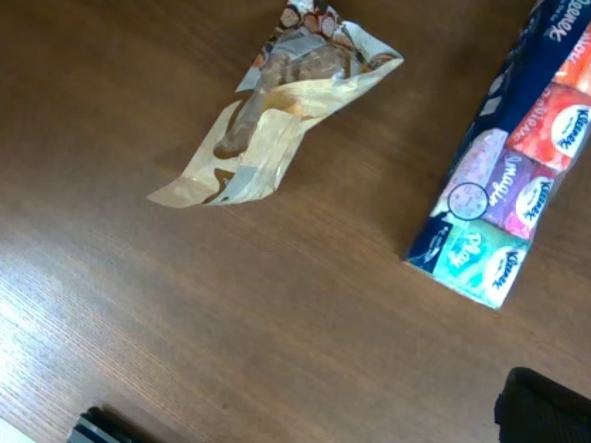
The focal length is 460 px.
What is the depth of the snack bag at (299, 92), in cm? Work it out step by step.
Physical size ≈ 16.6 cm
Opposite edges: (224, 203), (349, 21)
Apparent size = √((349 - 224)² + (203 - 21)²) = 221 px
Depth = focal length × physical size / apparent size = 460 × 16.6 / 221 = 34.6 cm
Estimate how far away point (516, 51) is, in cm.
35.1
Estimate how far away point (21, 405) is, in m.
0.434
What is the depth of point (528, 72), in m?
0.323
